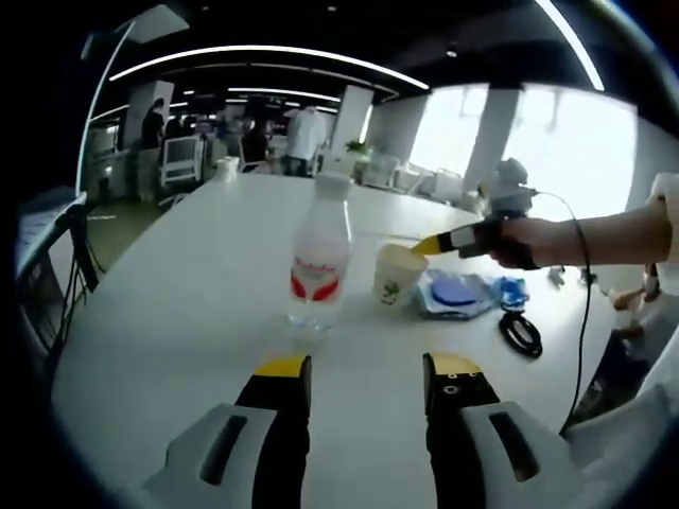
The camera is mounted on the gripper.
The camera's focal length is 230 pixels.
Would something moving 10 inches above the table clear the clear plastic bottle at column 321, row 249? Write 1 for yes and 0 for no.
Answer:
1
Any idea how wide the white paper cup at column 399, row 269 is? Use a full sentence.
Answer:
The white paper cup at column 399, row 269 is approximately 2.3 inches in width.
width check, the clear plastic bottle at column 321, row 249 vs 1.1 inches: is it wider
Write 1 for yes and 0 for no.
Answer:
1
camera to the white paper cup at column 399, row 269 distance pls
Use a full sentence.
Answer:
From the viewpoint of this photo, the white paper cup at column 399, row 269 is 10.9 inches away.
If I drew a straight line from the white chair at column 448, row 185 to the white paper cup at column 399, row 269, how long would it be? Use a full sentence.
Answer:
The distance from the white chair at column 448, row 185 to the white paper cup at column 399, row 269 is 92.0 inches.
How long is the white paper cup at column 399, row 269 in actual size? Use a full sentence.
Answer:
From one end to the other, the white paper cup at column 399, row 269 is roughly 3.3 inches.
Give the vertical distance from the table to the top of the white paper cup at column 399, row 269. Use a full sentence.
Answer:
The top of the white paper cup at column 399, row 269 is 3.1 inches above the table.
